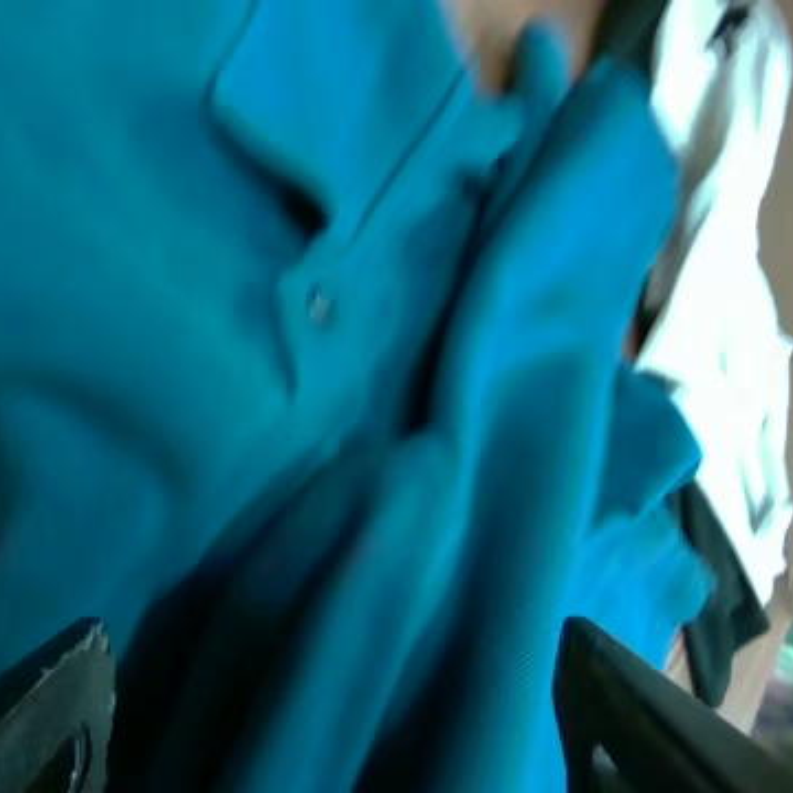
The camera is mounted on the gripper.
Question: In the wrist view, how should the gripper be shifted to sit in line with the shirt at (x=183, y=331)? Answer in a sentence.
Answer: The in-plane displacement between the gripper axis and the shirt at (x=183, y=331) amounts to 32 millimeters left and 19 millimeters up.

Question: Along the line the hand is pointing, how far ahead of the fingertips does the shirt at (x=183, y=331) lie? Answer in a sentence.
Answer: The approach depth from the fingertips to the shirt at (x=183, y=331) is about 70 millimeters.

